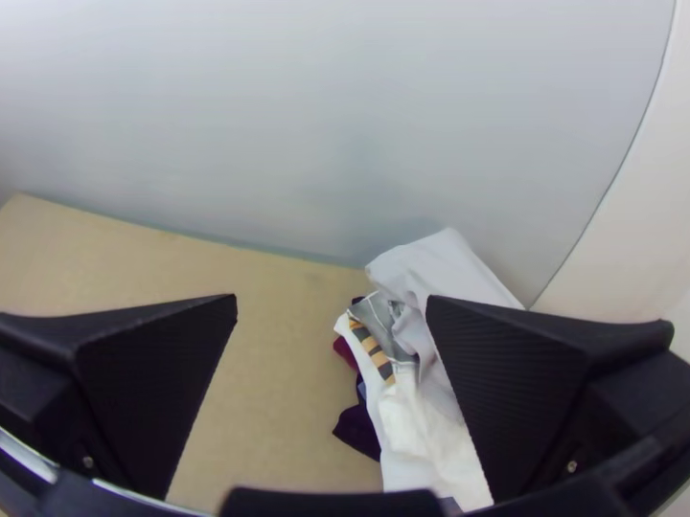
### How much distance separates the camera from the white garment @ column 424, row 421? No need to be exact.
The camera is 31cm from the white garment @ column 424, row 421.

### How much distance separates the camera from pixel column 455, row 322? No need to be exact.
The camera is 9cm from pixel column 455, row 322.

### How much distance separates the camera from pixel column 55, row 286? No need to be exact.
The camera is 44cm from pixel column 55, row 286.

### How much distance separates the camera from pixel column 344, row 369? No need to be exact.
The camera is 48cm from pixel column 344, row 369.

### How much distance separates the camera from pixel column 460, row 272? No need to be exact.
The camera is 38cm from pixel column 460, row 272.

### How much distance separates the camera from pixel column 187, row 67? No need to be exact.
The camera is 41cm from pixel column 187, row 67.

